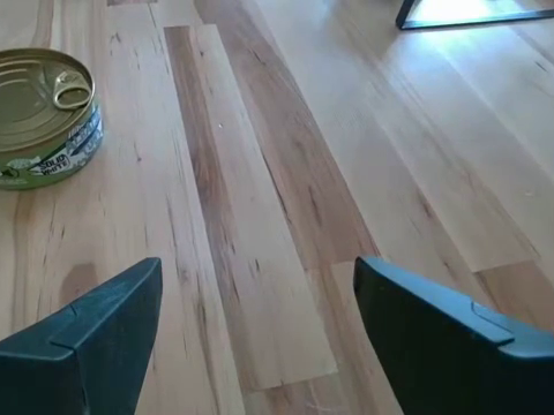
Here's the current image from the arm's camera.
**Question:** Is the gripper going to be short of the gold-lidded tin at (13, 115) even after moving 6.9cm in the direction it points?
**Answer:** yes

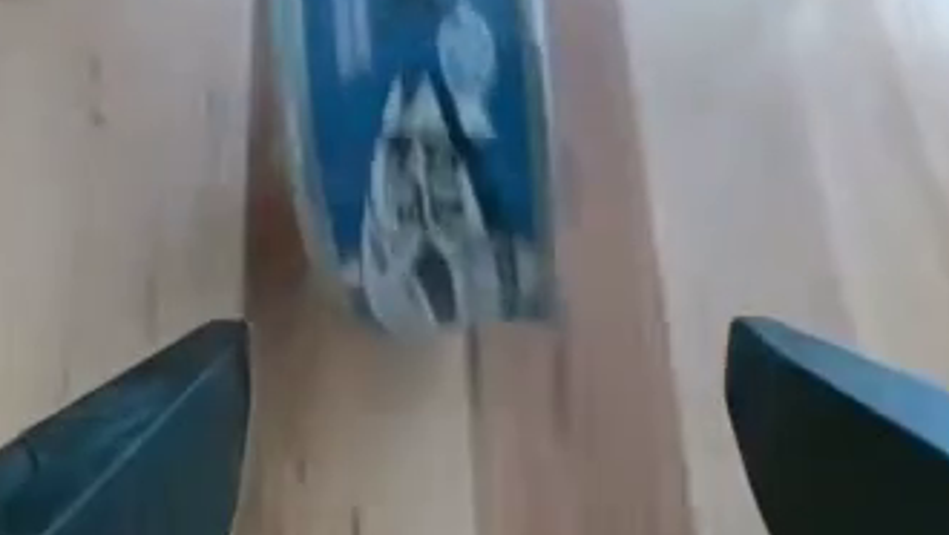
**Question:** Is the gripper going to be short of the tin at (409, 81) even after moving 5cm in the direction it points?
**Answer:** no

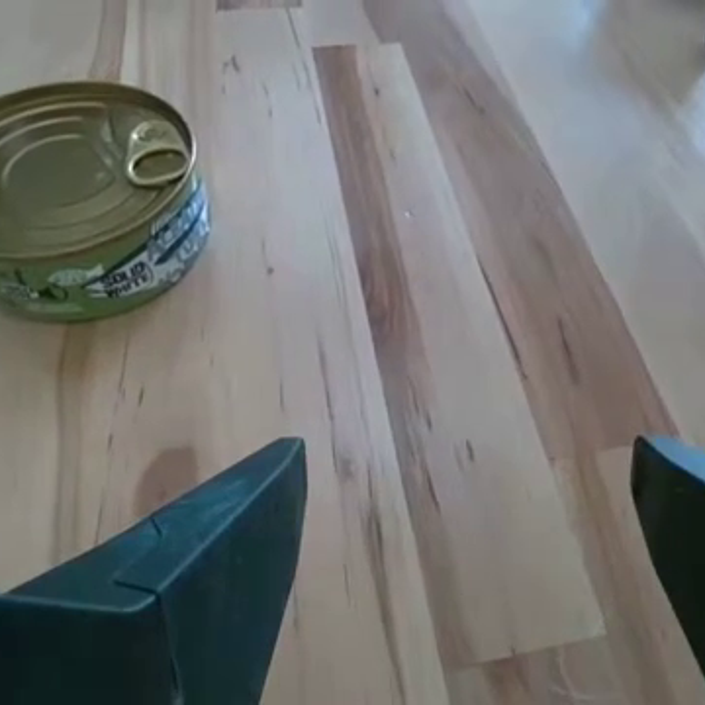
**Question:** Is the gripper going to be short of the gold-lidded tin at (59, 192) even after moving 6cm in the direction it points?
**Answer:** yes

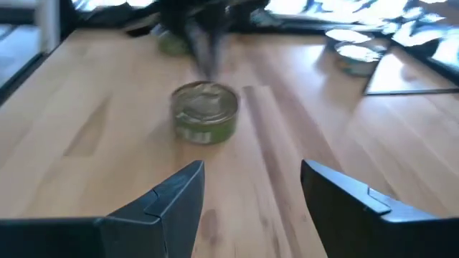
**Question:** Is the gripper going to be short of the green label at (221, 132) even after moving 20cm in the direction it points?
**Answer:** no

